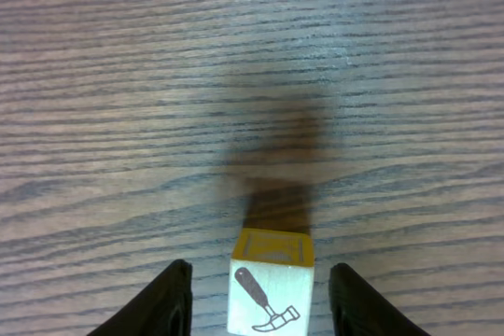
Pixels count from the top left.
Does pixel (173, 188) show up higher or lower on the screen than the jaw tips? Higher.
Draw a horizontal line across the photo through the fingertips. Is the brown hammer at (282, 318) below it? Yes.
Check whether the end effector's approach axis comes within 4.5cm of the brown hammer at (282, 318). Yes.
